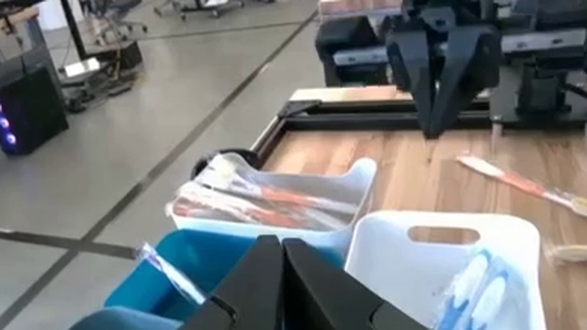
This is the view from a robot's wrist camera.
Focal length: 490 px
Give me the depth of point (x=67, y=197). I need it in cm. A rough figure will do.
252 cm
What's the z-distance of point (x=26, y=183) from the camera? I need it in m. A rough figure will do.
2.74 m
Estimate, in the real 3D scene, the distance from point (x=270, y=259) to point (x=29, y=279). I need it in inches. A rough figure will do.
86 in
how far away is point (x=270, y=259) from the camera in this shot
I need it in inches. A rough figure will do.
4 in
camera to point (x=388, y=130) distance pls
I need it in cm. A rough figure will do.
76 cm
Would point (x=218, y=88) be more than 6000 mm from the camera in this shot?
no
